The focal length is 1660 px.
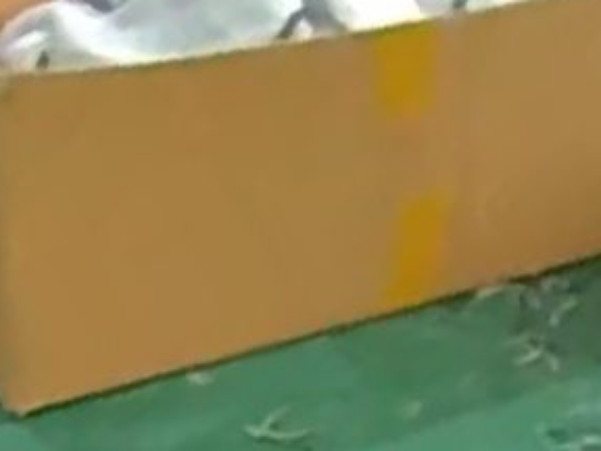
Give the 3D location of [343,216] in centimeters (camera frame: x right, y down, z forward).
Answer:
(3.8, -0.8, 145.9)

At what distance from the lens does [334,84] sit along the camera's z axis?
1.411 meters

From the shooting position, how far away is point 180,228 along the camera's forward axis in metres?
1.429

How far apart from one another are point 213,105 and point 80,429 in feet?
0.990

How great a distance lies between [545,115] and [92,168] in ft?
1.682

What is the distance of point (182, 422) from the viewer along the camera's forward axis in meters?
1.447

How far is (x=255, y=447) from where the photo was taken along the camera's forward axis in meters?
1.422

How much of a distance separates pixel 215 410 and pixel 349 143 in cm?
26.3

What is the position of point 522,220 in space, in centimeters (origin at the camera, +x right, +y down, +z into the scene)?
(22.6, -0.5, 167.6)

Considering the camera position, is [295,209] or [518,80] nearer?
[295,209]

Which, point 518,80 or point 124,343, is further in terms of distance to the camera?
point 518,80

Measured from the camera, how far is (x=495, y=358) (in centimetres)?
153.3

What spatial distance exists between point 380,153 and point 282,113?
0.313 feet

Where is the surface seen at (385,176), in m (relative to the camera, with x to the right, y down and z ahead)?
(0.074, -0.043, 1.451)

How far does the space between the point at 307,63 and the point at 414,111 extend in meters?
0.106

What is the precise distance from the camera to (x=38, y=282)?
4.514 feet

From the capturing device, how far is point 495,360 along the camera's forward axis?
153.1cm

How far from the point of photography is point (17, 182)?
4.388ft

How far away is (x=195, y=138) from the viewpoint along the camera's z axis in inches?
54.91

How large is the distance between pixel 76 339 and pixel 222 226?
157mm
